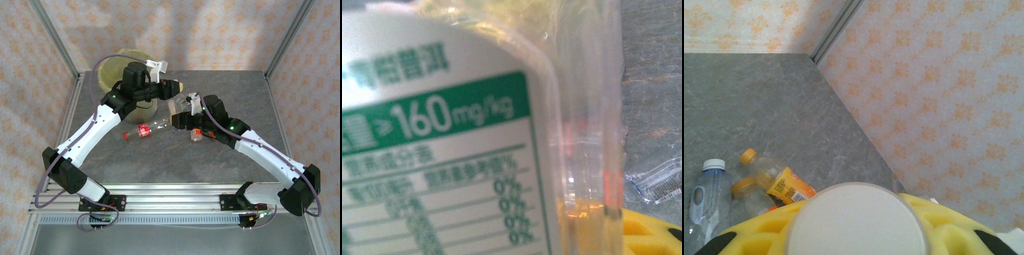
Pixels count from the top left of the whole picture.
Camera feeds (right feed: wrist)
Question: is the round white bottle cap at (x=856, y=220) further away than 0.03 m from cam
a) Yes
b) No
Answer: a

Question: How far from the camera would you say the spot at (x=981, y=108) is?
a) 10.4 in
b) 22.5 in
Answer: b

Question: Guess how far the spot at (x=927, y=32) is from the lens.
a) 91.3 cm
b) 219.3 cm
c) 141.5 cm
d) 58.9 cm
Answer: d

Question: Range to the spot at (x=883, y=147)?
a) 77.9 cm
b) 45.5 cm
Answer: a

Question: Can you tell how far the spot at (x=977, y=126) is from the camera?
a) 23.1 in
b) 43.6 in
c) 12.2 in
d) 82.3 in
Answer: a

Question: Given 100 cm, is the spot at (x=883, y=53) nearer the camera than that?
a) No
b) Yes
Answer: b

